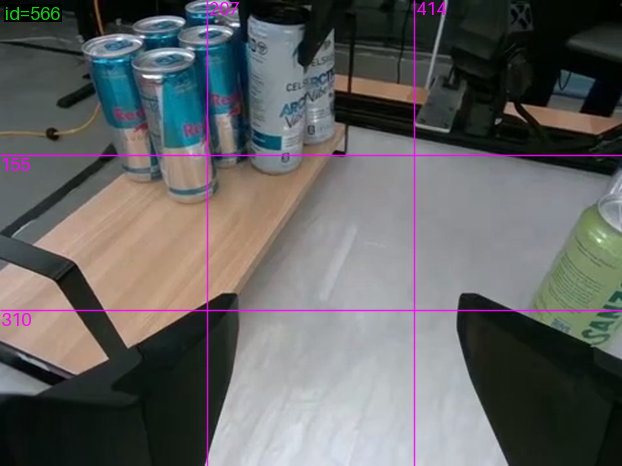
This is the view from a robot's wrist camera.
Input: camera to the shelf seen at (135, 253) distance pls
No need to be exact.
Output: About 14 in.
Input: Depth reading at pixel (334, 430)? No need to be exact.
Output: About 12 in.
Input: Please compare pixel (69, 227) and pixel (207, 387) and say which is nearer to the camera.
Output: Pixel (207, 387).
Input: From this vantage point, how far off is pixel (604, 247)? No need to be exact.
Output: About 11 in.
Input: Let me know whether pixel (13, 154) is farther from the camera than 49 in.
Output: Yes.
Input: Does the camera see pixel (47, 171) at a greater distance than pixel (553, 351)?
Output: Yes.
